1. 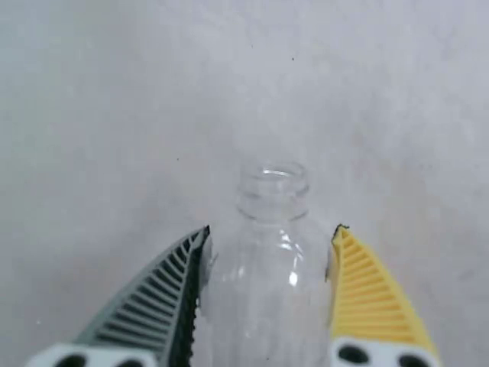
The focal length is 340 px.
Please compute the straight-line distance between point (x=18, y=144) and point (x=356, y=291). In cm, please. 17.4
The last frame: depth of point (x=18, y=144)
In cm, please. 17.6
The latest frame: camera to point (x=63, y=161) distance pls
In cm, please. 17.3
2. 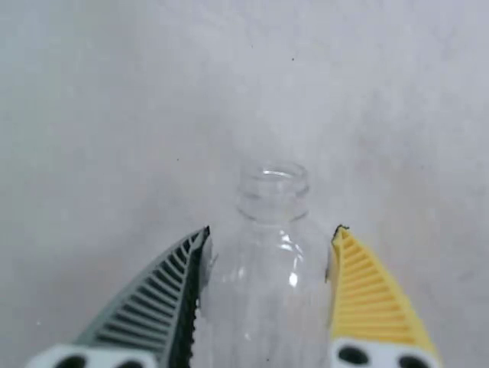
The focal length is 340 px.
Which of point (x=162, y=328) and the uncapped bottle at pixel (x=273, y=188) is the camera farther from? uncapped bottle at pixel (x=273, y=188)
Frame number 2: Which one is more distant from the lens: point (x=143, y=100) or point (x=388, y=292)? point (x=143, y=100)
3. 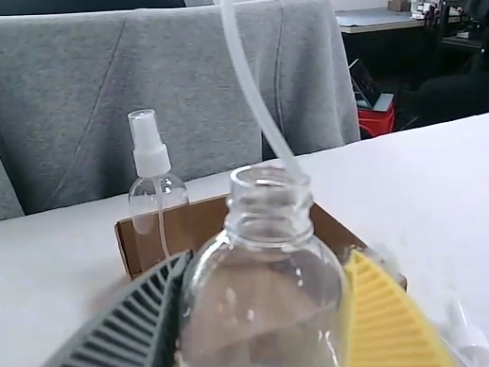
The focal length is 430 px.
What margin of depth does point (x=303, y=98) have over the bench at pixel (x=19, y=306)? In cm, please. 23.3
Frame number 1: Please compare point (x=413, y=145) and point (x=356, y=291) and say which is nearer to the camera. point (x=356, y=291)
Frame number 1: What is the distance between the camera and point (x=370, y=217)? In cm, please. 15.2
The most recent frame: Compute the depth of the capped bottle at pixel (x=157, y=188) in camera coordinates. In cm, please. 32.1
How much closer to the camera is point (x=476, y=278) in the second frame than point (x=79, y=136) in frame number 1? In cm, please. 2.7
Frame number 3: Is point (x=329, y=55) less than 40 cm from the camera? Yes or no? No.
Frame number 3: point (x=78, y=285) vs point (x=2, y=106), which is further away point (x=2, y=106)
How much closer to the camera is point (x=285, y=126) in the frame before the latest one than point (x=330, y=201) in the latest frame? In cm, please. 32.3
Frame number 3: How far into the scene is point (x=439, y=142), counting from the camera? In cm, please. 60.1
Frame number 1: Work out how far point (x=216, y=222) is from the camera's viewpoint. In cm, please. 16.0
